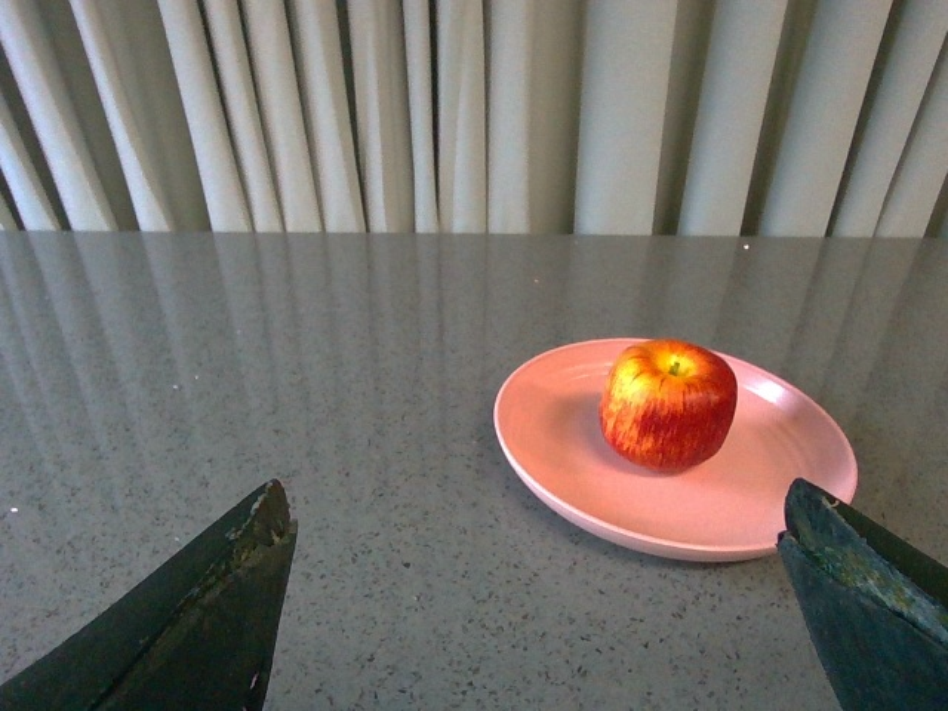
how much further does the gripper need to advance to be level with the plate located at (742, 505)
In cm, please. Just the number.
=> 15.0
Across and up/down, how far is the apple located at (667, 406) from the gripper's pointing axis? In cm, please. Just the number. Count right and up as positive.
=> [+8.8, -9.6]
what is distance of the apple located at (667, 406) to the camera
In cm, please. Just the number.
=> 29.4
